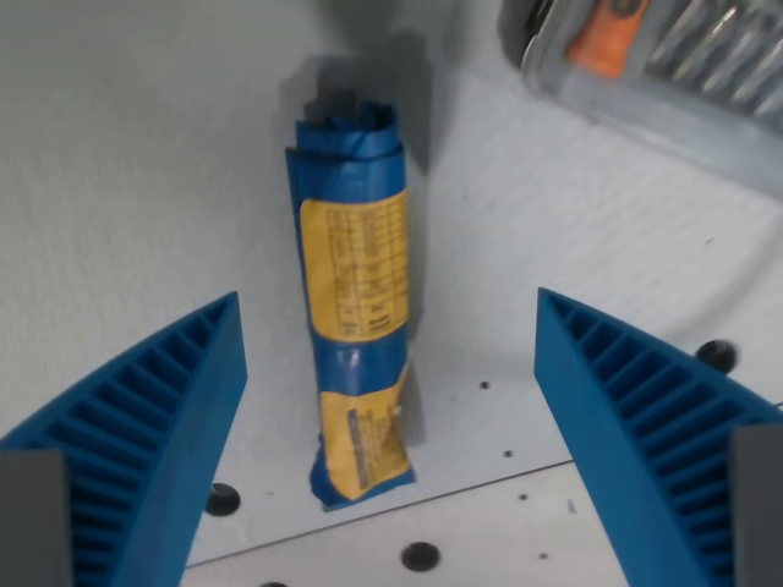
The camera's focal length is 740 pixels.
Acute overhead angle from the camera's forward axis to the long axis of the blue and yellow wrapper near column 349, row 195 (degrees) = 1°
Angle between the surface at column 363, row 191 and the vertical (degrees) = 89°
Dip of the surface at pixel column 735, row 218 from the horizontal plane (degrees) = 0°
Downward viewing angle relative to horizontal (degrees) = 64°
